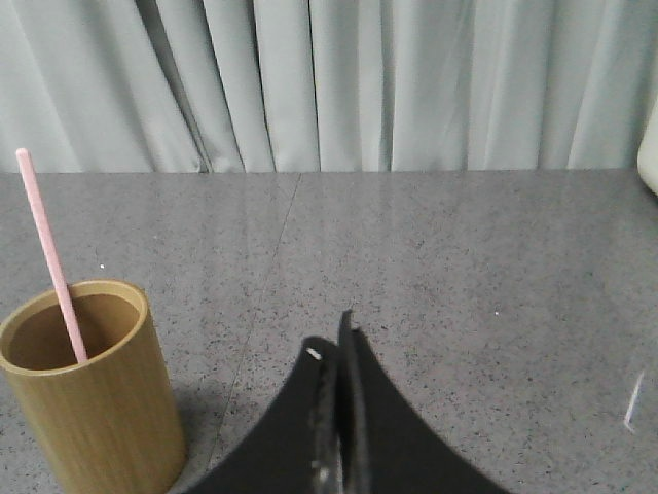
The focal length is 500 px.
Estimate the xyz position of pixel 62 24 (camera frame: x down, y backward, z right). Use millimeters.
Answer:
(-287, -695, -359)

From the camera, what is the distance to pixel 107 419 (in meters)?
0.282

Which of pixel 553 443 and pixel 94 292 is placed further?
pixel 553 443

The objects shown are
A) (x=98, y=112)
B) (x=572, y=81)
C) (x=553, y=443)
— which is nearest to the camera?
(x=553, y=443)

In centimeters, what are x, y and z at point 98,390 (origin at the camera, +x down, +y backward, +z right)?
(8.2, -27.1, -12.1)

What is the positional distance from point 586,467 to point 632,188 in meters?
0.471

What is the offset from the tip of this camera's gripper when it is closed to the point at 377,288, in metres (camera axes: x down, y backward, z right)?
(0.023, -0.400, 0.050)

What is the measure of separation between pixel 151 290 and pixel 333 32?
15.88 inches

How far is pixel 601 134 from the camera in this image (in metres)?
0.714

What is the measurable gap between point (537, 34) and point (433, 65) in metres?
0.132

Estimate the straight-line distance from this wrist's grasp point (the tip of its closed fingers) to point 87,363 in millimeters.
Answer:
196

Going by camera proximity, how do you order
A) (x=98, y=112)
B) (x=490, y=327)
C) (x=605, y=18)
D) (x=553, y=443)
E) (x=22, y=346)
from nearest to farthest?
(x=22, y=346) → (x=553, y=443) → (x=490, y=327) → (x=605, y=18) → (x=98, y=112)

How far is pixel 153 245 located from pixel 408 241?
0.997 feet

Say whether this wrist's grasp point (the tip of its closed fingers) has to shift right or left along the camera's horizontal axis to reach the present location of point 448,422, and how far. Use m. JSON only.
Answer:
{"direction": "right", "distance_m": 0.087}

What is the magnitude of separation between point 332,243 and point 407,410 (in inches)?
20.22

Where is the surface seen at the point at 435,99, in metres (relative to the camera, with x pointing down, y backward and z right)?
(-0.190, -0.710, 0.153)

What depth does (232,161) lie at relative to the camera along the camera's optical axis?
782mm

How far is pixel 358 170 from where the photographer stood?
77.8 centimetres

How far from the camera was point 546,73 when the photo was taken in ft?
2.230

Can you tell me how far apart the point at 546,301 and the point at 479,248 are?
104 mm

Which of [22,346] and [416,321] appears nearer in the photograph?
[22,346]

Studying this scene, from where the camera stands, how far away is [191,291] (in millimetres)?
525

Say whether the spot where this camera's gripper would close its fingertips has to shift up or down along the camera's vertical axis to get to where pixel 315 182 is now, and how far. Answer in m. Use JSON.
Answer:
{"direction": "up", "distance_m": 0.109}

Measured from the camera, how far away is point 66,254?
0.600 metres

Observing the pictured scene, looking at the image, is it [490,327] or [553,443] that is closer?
[553,443]

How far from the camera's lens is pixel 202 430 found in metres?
0.376

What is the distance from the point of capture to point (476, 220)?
62.7cm
